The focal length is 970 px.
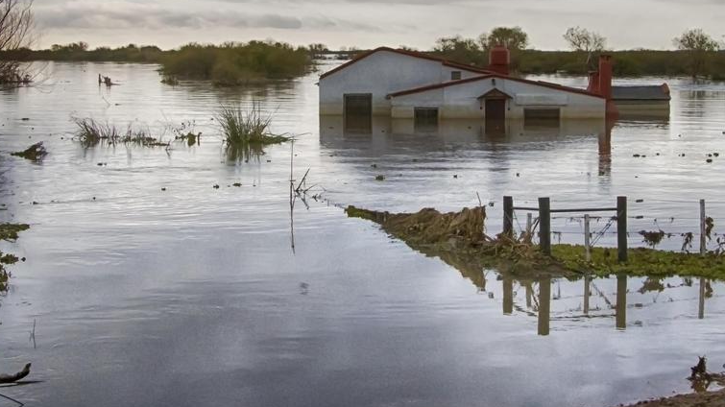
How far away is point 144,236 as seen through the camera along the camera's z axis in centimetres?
2506

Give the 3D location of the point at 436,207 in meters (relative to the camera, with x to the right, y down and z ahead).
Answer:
(2.25, 0.13, 29.54)

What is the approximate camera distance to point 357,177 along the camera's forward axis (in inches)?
1521

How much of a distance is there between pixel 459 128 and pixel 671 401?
55.3 meters

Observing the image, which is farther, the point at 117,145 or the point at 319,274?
the point at 117,145

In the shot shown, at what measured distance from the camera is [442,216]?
24363 millimetres

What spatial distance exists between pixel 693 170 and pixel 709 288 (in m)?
23.5

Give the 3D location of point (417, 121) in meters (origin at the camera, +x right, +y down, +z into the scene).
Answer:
(4.00, -5.99, 70.68)

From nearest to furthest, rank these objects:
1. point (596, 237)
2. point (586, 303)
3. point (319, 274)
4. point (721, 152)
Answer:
point (586, 303) < point (319, 274) < point (596, 237) < point (721, 152)

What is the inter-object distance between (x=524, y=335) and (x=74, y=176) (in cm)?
2810

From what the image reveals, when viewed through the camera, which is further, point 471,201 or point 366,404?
point 471,201

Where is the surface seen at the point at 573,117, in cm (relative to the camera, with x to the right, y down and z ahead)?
(1604, -652, 7294)

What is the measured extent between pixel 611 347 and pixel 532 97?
6033 centimetres

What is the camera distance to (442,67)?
74.5 metres

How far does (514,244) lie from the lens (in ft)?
67.7

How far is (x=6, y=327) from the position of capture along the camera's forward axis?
52.7 feet

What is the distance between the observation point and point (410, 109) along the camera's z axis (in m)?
72.2

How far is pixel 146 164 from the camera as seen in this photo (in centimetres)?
4391

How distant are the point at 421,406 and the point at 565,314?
5040mm

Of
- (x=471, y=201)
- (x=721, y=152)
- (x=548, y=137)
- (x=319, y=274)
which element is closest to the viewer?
(x=319, y=274)

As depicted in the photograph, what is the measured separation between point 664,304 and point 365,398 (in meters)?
6.74

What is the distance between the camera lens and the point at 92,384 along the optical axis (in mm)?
13204
